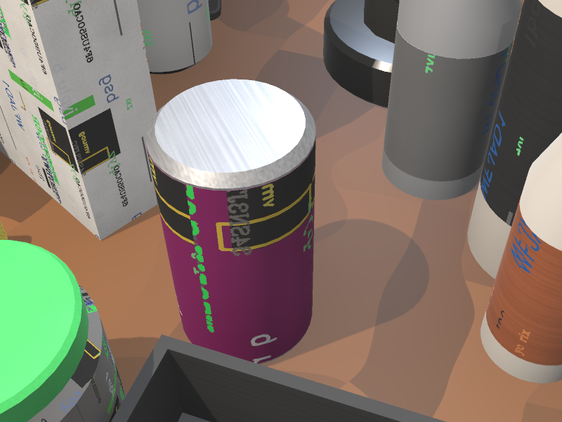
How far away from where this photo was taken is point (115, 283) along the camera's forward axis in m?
0.372

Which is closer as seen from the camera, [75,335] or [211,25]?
[75,335]

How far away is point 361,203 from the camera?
0.412 metres

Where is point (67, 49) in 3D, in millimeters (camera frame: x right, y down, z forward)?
(-96, -72, 315)

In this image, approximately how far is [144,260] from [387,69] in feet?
0.649

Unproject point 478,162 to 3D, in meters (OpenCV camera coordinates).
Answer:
(0.113, -0.028, 0.403)

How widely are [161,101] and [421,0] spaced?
8.36 inches

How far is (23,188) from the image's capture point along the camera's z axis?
42.7 cm

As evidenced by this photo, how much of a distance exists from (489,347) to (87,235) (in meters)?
0.224

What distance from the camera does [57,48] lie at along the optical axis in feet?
1.022

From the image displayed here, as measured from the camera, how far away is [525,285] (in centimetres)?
29.1

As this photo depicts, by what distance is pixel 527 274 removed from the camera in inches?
11.28

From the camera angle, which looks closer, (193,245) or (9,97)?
(193,245)

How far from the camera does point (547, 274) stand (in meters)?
0.278

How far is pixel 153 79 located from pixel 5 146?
119 millimetres

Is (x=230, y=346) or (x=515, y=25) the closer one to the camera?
(x=230, y=346)

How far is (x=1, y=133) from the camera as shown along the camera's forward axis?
42.9 cm
